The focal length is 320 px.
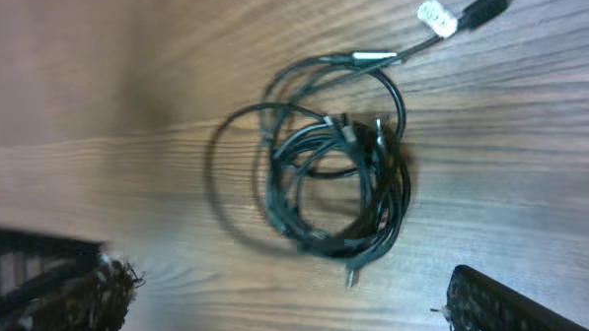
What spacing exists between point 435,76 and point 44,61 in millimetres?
481

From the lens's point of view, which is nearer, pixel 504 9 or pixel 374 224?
pixel 504 9

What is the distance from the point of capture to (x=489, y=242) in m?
0.206

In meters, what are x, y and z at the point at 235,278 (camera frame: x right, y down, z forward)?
(-0.062, 0.119, 0.336)

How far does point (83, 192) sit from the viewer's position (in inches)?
17.83

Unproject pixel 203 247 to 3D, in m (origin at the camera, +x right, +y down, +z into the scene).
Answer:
(-0.099, 0.090, 0.350)

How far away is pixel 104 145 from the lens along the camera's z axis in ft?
1.301

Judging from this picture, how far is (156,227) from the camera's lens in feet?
1.260

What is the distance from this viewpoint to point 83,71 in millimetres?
380

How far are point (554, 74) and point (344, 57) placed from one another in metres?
0.119

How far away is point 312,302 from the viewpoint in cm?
29.3

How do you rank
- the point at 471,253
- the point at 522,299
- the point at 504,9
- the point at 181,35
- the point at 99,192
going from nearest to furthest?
1. the point at 522,299
2. the point at 504,9
3. the point at 471,253
4. the point at 181,35
5. the point at 99,192

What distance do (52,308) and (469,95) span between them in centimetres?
21.2

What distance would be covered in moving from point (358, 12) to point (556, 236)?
0.184 meters

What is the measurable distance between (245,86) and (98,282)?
214 mm

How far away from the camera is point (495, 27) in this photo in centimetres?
17.6

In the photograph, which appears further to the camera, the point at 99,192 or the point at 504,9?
the point at 99,192

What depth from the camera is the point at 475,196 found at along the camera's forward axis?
20.3 cm

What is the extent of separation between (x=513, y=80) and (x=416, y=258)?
133mm

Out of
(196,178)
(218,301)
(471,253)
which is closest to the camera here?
(471,253)

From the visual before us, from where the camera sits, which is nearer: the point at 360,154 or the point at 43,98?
the point at 360,154

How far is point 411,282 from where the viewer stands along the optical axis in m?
0.239

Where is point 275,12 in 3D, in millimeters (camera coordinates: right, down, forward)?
(-14, -116, 239)
